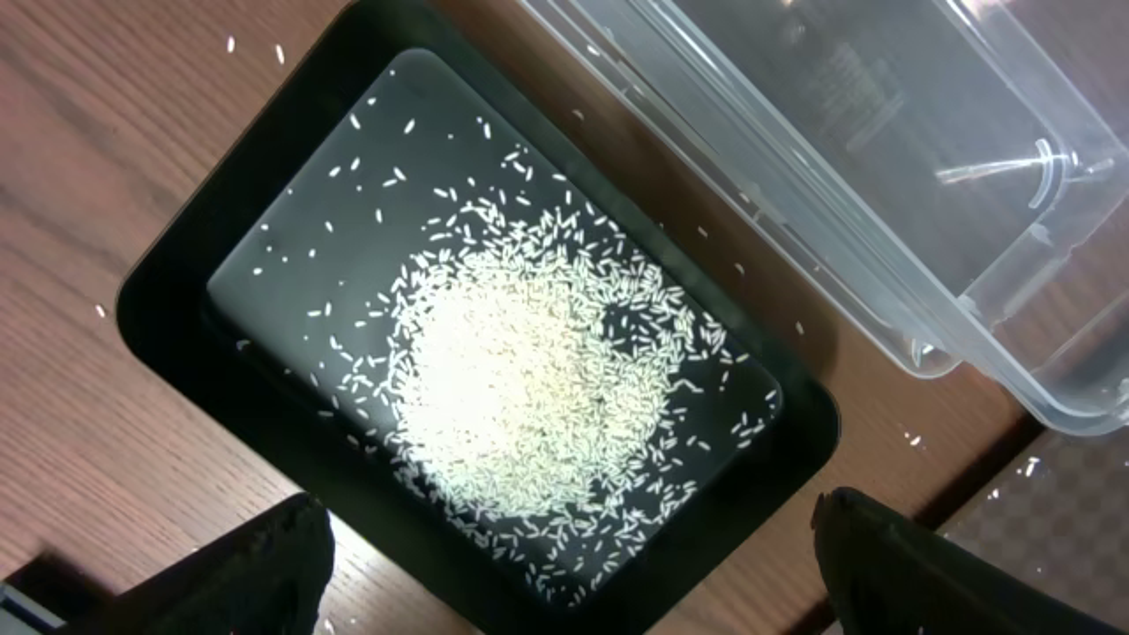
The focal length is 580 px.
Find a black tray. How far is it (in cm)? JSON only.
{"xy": [182, 334], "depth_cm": 26.1}
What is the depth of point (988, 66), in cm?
25.6
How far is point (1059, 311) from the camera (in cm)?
27.7
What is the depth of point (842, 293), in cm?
27.6
